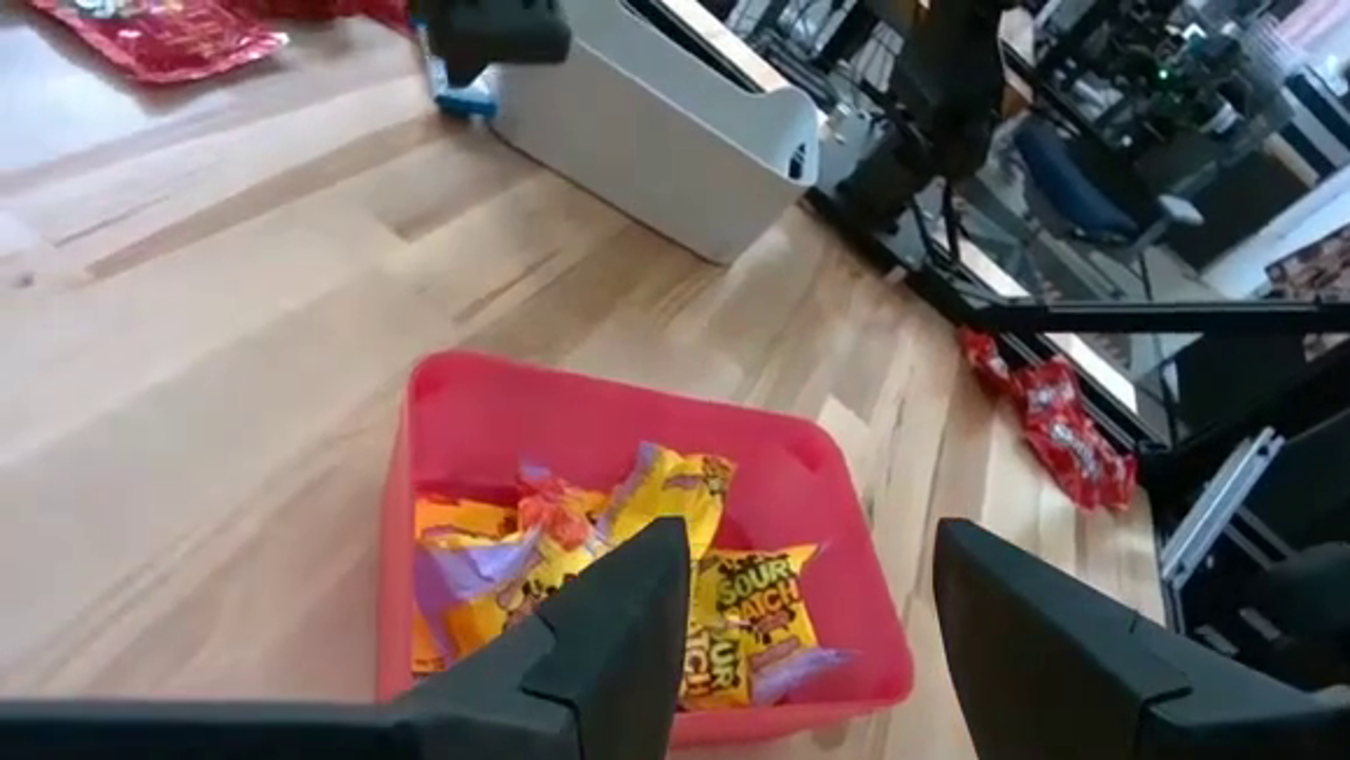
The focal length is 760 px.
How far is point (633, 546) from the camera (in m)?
0.09
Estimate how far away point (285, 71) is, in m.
0.38
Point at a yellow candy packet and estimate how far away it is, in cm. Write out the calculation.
Position in the image: (677, 486)
Edge pixels: (616, 490), (721, 511)
Apparent span = sqrt((721 - 616)^2 + (511 - 490)^2) = 107 px
Actual span ≈ 4.5 cm
Distance from the camera = focal length * actual span / apparent span = 760 * 4.5 / 107 = 32.0 cm
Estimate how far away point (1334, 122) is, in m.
3.13
